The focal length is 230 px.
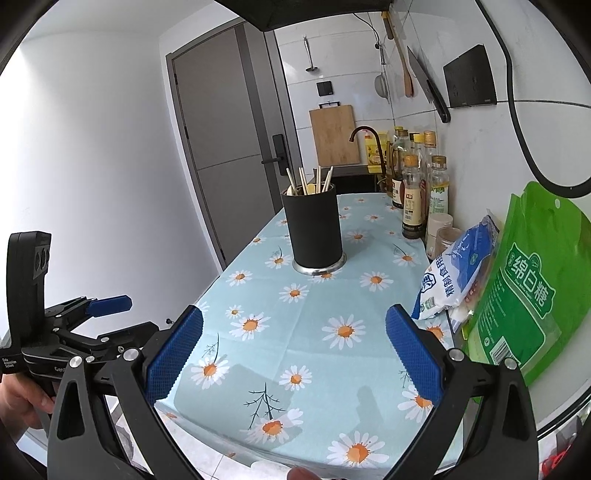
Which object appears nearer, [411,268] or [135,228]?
[411,268]

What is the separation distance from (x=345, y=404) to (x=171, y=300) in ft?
5.535

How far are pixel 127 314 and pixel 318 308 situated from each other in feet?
4.683

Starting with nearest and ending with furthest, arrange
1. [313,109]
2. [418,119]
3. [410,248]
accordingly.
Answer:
[410,248]
[418,119]
[313,109]

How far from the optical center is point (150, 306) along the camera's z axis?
1.354 meters

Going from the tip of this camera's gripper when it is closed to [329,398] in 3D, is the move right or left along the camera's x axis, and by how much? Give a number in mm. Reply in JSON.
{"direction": "right", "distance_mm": 42}

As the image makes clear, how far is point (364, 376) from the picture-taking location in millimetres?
238

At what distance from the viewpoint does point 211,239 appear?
6.347 feet

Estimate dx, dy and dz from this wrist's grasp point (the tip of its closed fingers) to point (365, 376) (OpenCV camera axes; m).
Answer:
(0.089, 0.128, 0.109)

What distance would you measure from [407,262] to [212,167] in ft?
5.173

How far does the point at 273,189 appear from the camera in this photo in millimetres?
1554

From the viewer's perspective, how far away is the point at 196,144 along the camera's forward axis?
1527 mm

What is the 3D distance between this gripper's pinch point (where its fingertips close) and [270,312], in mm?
272

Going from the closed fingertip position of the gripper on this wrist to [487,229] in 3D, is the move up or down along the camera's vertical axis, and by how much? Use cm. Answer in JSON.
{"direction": "up", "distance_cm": 5.8}

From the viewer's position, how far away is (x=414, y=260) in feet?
1.404

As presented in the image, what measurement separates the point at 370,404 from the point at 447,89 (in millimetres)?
553

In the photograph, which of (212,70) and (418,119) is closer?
(418,119)

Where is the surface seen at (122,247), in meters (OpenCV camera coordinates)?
(-1.096, 0.015, 1.154)

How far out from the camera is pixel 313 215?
1.345 feet

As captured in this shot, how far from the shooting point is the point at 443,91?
317 mm

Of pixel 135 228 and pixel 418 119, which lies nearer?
pixel 418 119

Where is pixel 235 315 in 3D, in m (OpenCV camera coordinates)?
(-0.104, 0.129, 0.390)

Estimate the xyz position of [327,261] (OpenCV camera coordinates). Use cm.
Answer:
(7.0, 3.5, 45.7)

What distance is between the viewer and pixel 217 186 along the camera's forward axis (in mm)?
1666

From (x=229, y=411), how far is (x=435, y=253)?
0.421m

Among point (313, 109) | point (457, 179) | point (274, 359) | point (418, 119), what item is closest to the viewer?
point (274, 359)

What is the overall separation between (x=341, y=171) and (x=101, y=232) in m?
1.519
